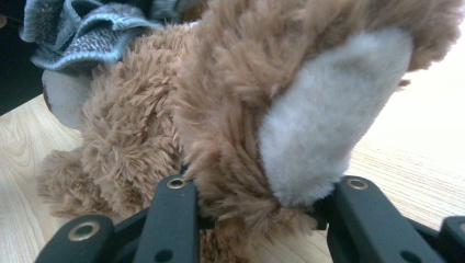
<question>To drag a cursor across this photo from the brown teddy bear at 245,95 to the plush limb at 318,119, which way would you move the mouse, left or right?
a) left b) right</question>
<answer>b</answer>
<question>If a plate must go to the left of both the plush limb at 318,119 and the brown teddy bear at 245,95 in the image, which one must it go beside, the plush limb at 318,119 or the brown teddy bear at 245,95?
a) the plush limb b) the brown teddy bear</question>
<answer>b</answer>
